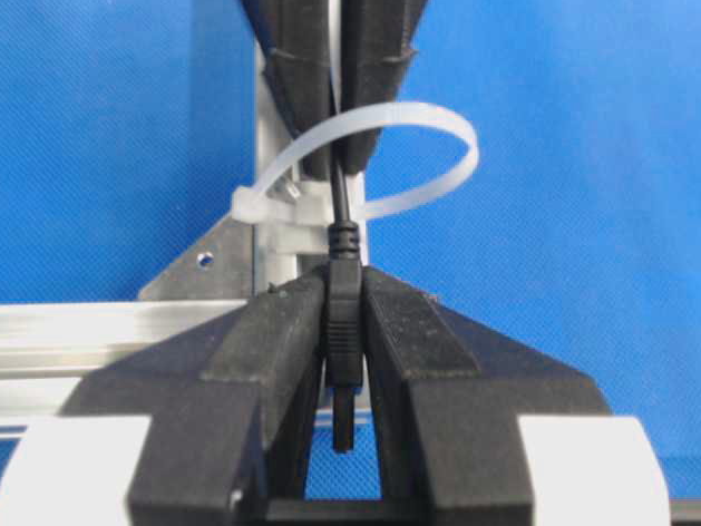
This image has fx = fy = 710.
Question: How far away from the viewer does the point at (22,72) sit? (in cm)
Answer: 22.6

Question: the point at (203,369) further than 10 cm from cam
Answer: no

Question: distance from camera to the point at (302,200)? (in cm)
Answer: 18.1

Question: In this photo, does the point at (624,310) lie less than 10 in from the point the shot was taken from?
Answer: yes

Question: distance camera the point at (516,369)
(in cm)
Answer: 8.0

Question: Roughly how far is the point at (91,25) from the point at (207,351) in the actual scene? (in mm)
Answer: 187

